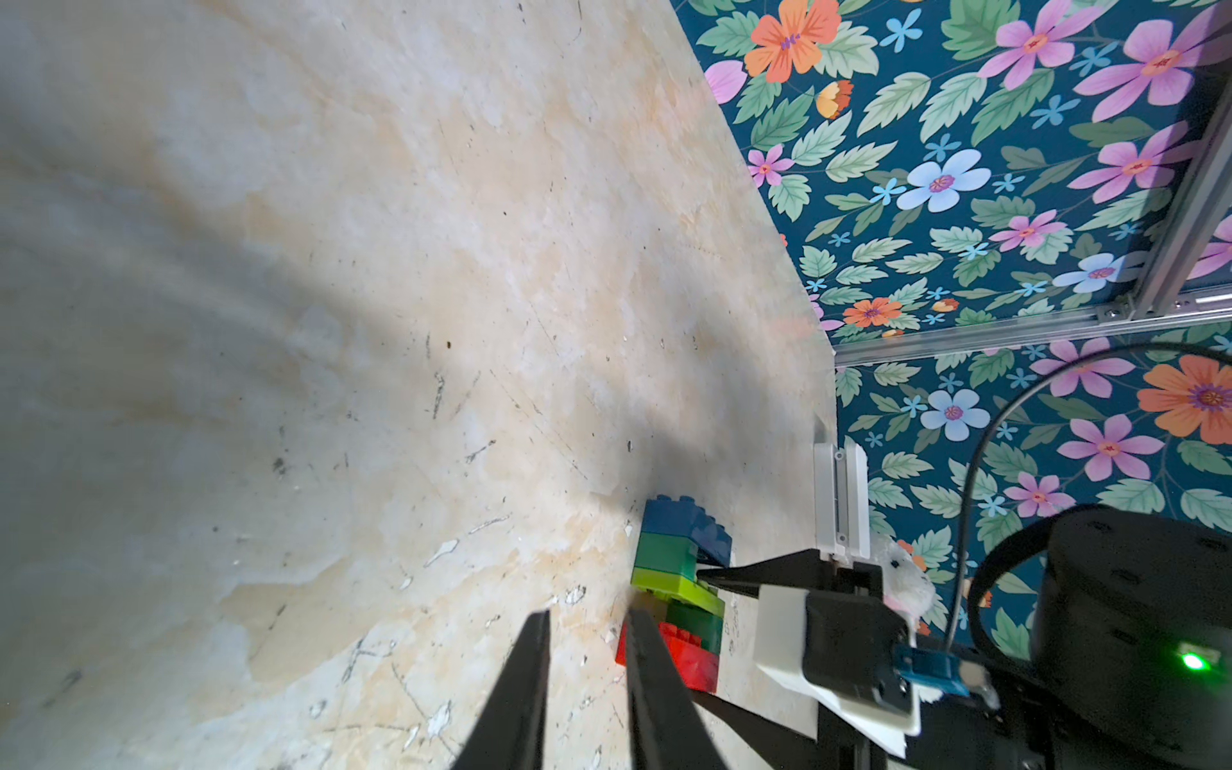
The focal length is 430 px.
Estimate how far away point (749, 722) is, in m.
0.207
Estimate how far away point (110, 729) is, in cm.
9.6
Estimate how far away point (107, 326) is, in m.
0.102
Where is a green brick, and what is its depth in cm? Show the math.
Pixel: (665, 554)
Endpoints: (637, 546), (696, 561)
Apparent span = √((696 - 637)² + (561 - 546)²) = 61 px
Real span ≈ 3.4 cm
Distance = focal length × real span / apparent span = 430 × 3.4 / 61 = 24.0 cm
